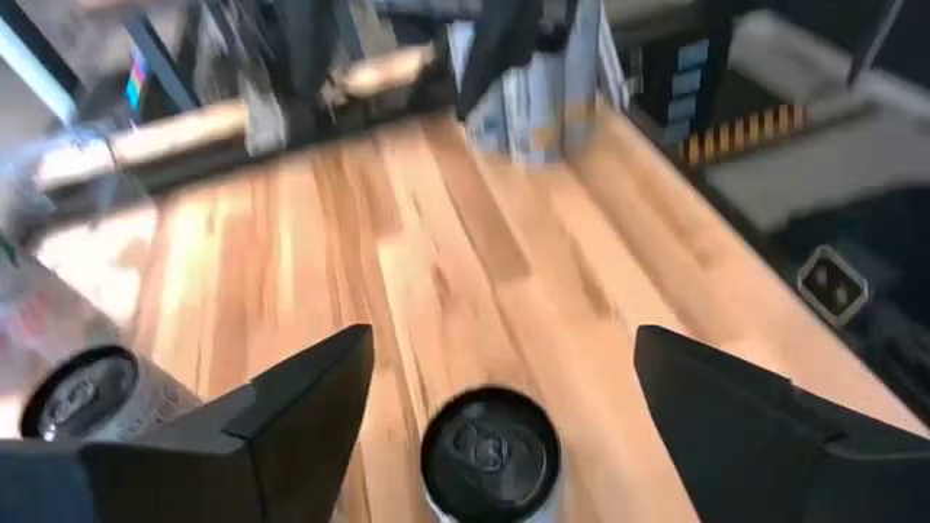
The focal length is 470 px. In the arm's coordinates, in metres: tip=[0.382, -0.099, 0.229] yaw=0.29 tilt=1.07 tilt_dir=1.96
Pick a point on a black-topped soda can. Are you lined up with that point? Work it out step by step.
Black-topped soda can: pixel (488, 451)
Spot straight below the gripper: (535, 465)
Gap right in the picture: about -0.017 m
Gap up in the picture: about 0.006 m
Picture right, in the arm's axes = (cos(yaw), sin(yaw)) = (cos(0.29), sin(0.29)) = (0.958, 0.286)
Picture up, in the arm's axes = (-sin(yaw), cos(yaw)) = (-0.286, 0.958)
Move = gap right * picture right + gap up * picture up = -0.017 * (0.958, 0.286) + 0.006 * (-0.286, 0.958) = (-0.018, 0.001) m
Target = tip + move = (0.382, -0.099) + (-0.018, 0.001) = (0.364, -0.098) m
Length of the move = sqrt((-0.018)^2 + 0.001^2) = 0.018 m
Lined up (within 0.02 m)? 0.018 < 0.02, so yes
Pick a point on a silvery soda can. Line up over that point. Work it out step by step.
Silvery soda can: pixel (108, 397)
Spot straight below the gripper: (535, 465)
Gap right in the picture: about -0.200 m
Gap up in the picture: about 0.041 m
Picture right, in the arm's axes = (cos(yaw), sin(yaw)) = (cos(0.29), sin(0.29)) = (0.958, 0.286)
Picture up, in the arm's axes = (-sin(yaw), cos(yaw)) = (-0.286, 0.958)
Move = gap right * picture right + gap up * picture up = -0.200 * (0.958, 0.286) + 0.041 * (-0.286, 0.958) = (-0.203, -0.018) m
Target = tip + move = (0.382, -0.099) + (-0.203, -0.018) = (0.179, -0.117) m
Length of the move = sqrt((-0.203)^2 + (-0.018)^2) = 0.204 m
Already lined up (within 0.02 m)? 0.204 >= 0.02, so no
